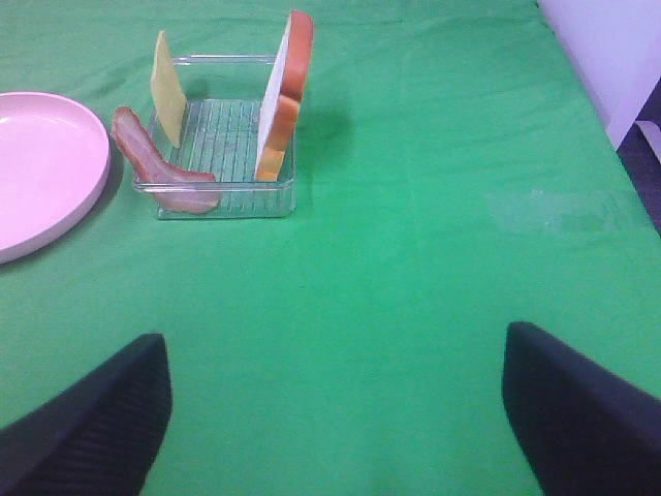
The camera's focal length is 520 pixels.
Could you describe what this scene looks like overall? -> A wire rack or basket holding a few food-like items, one of them a tan slab and another reddish, stands on a green surface. A round pink dish is partly visible at the left edge. Two dark, blurry shapes show at the bottom corners, and most of the surface is empty.
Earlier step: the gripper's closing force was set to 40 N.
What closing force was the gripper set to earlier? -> The gripper's closing force was set to 40 N.
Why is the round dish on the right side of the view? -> The round dish is actually at the left edge of the view, not the right.
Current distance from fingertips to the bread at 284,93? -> About 32.8 cm
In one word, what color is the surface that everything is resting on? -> Green
